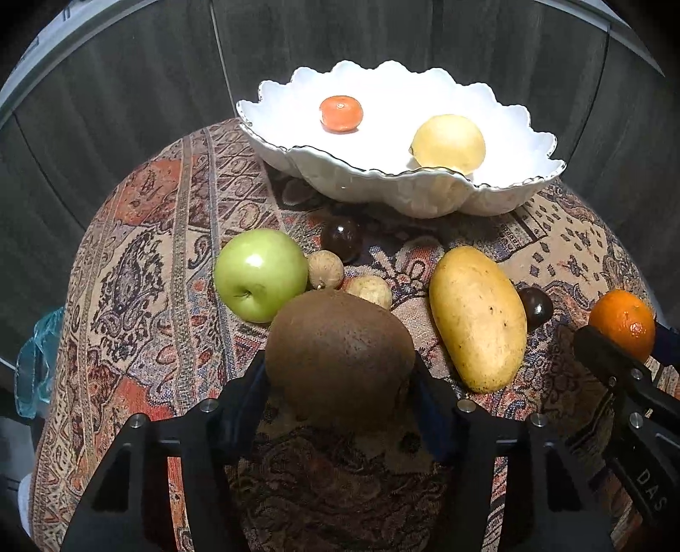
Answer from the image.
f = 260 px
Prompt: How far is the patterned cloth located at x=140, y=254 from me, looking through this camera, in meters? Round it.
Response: About 0.17 m.

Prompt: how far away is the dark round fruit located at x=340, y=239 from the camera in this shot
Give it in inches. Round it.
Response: About 6 in.

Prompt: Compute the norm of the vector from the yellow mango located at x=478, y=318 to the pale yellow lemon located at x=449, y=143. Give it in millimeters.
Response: About 133 mm.

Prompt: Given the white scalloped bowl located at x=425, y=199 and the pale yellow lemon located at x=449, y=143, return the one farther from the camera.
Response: The pale yellow lemon.

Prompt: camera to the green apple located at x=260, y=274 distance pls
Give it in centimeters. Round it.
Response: About 11 cm.

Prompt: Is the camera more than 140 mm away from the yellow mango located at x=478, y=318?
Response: No.

